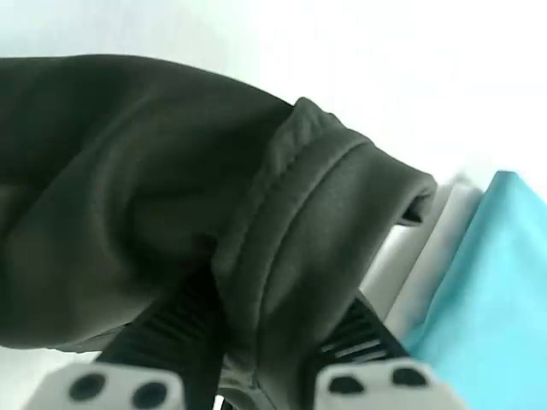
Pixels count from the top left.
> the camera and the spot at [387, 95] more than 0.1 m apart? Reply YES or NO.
YES
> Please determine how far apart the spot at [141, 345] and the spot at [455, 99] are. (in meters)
0.218
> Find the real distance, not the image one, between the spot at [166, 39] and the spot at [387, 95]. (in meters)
0.126
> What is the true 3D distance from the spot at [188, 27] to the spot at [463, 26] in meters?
0.158
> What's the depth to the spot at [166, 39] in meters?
0.204
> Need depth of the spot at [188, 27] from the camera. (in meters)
0.205
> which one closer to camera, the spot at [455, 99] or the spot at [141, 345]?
spot at [141, 345]
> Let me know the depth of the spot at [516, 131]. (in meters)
0.237
